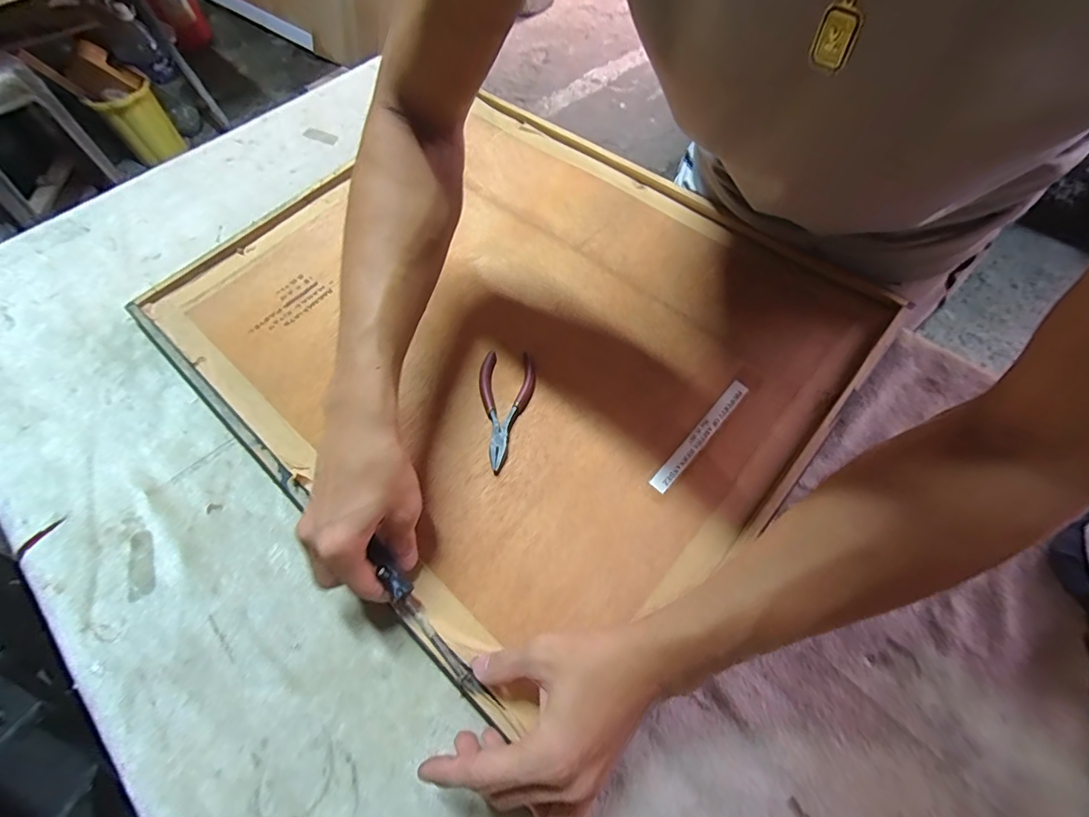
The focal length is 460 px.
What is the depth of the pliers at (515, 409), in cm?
40.6
